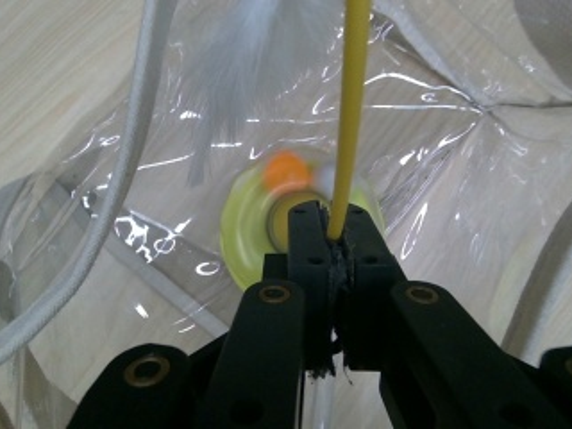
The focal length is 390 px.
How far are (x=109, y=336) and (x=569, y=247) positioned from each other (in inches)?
10.13

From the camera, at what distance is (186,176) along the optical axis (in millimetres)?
264

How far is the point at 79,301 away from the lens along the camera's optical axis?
25.7 cm

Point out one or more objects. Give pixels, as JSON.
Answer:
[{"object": "thin yellow stick", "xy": [349, 117]}]

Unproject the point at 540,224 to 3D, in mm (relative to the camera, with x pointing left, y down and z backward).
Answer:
(-183, 7, -274)

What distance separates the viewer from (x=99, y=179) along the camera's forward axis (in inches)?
10.30

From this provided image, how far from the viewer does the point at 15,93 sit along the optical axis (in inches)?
10.50

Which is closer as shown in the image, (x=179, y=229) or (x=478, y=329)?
(x=478, y=329)

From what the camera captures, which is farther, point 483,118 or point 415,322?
point 483,118

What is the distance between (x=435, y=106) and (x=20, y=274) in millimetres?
306

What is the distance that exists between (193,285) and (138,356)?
0.201 meters

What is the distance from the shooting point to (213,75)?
0.270 meters

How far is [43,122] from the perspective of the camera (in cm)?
26.6

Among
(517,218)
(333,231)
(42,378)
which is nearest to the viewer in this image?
(333,231)

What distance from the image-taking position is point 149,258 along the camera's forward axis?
258 mm

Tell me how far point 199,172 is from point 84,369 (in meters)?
0.149

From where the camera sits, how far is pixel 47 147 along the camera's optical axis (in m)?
0.264

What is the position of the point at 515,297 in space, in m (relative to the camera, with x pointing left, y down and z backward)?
(-0.161, 0.058, -0.268)
